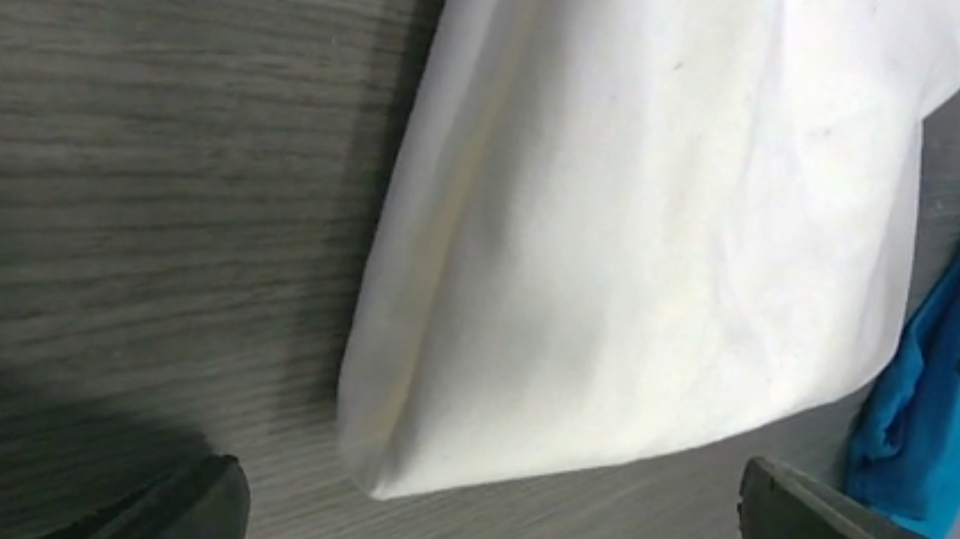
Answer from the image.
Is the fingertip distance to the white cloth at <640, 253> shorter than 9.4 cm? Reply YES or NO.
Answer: YES
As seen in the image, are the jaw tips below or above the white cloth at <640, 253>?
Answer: below
